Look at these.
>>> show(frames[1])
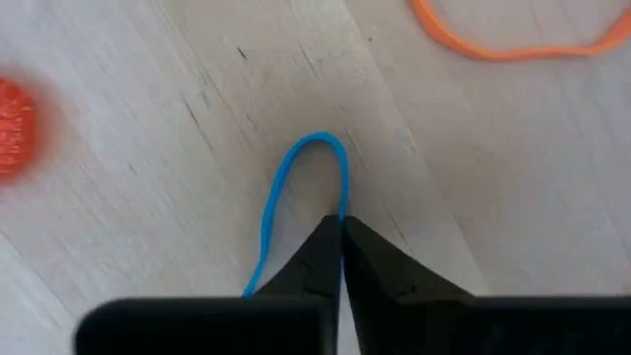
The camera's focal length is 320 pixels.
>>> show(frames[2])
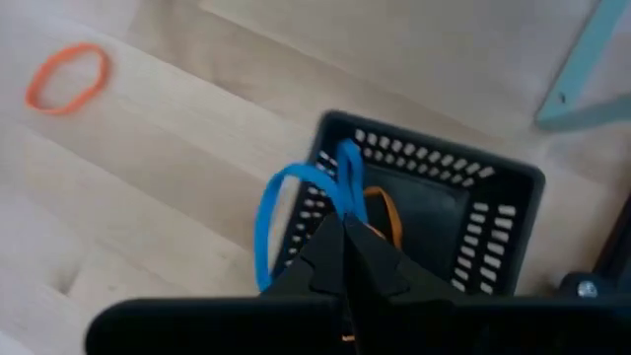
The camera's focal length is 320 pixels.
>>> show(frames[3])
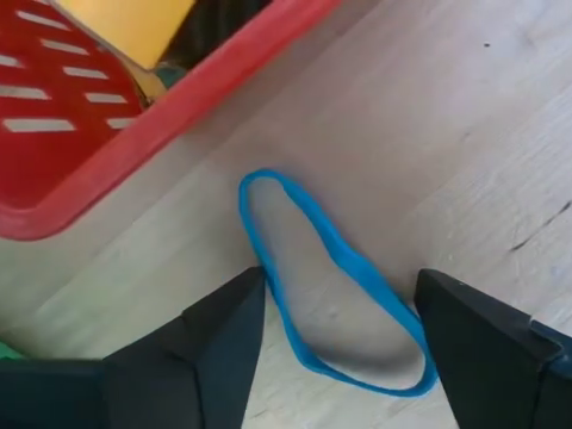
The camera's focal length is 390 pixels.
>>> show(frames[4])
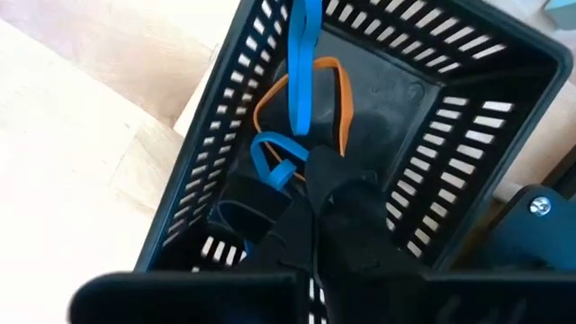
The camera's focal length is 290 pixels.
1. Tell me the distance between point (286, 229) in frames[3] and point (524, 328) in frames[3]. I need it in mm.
Around 58 mm, point to point.
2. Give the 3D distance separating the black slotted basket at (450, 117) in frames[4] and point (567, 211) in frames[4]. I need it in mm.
I'd say 76 mm.
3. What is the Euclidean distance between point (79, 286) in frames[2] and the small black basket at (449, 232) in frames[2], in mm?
Somewhere around 265 mm.
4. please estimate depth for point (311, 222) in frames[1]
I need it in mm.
Estimated at 103 mm.
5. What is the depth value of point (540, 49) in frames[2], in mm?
207 mm from the camera.
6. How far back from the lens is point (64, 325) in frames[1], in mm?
Maybe 112 mm.
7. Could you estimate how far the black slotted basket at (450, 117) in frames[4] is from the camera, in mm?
140 mm or so.
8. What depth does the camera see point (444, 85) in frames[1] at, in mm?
Somewhere near 93 mm.
